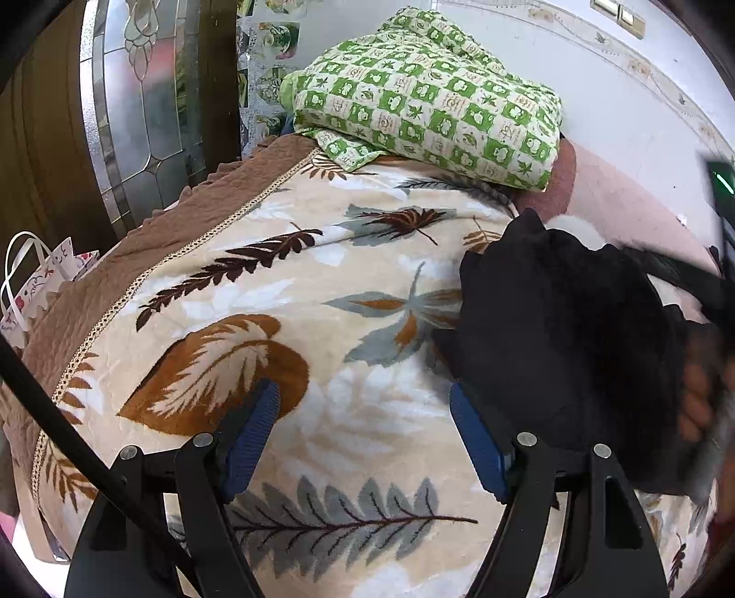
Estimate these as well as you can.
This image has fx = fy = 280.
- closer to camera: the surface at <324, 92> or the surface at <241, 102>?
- the surface at <324, 92>
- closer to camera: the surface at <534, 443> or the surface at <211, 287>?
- the surface at <534, 443>
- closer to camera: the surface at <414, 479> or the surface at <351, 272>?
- the surface at <414, 479>
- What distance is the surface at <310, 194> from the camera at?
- 16.2 inches
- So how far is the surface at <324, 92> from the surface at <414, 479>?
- 22.6 inches
